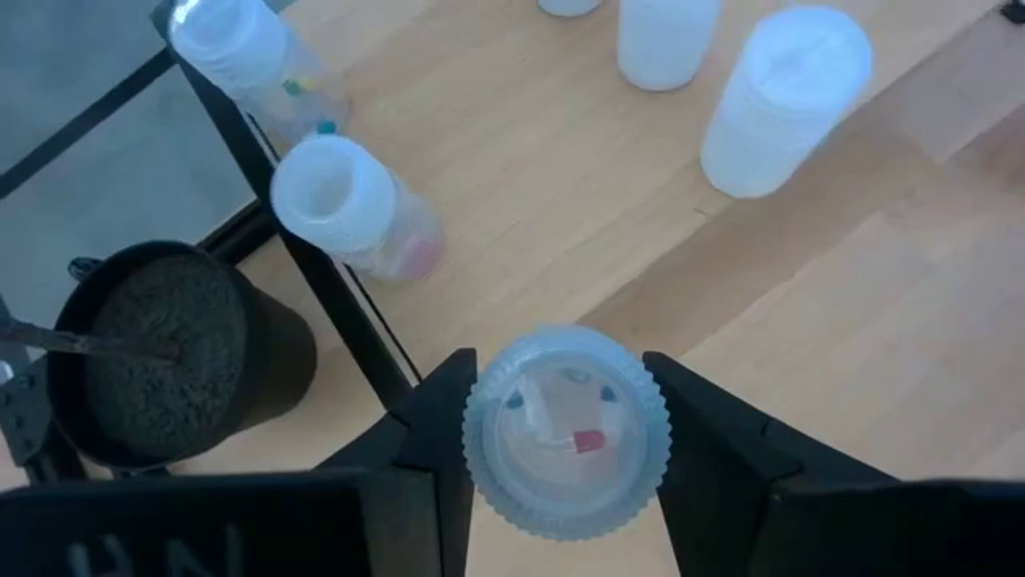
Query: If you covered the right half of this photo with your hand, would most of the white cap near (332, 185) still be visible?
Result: yes
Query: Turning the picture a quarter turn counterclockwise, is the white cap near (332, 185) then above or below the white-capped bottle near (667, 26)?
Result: below
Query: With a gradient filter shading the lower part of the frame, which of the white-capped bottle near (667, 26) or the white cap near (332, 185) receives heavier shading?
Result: the white cap
